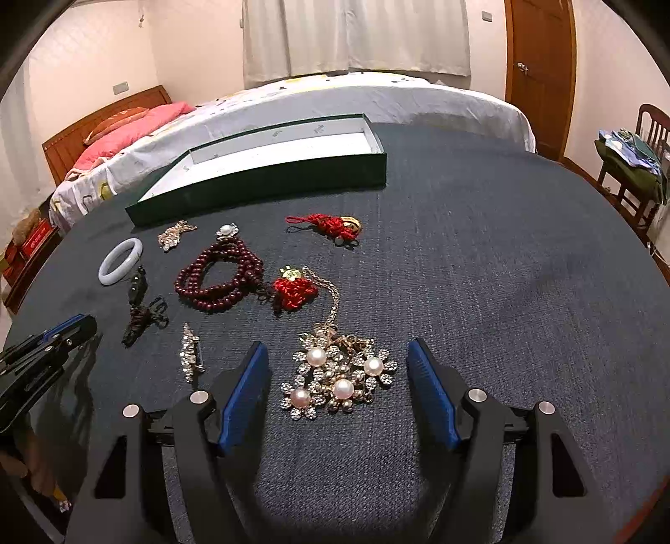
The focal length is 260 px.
between the spot at pixel <405, 175> and the spot at pixel <338, 490> which is further from camera
A) the spot at pixel <338, 490>
B) the spot at pixel <405, 175>
=> B
Camera distance of the spot at pixel <344, 372>?
A) 11.5 centimeters
B) 41.4 centimeters
C) 27.1 centimeters
D) 17.7 centimeters
=> A
Check: the spot at pixel <256, 428> nearer than 6 centimeters to camera?
A) Yes
B) No
=> B
What depth would a depth sensor at the camera report for the spot at pixel <432, 450>?
A) 9.0 centimeters
B) 5.3 centimeters
=> A
camera to the spot at pixel <282, 479> distance pls
A) 8.7 centimeters
B) 1.6 centimeters
C) 2.8 centimeters
D) 4.9 centimeters
=> A
What distance separates the spot at pixel <472, 247> from the camera?
A) 28.8 centimeters
B) 17.2 centimeters
=> B
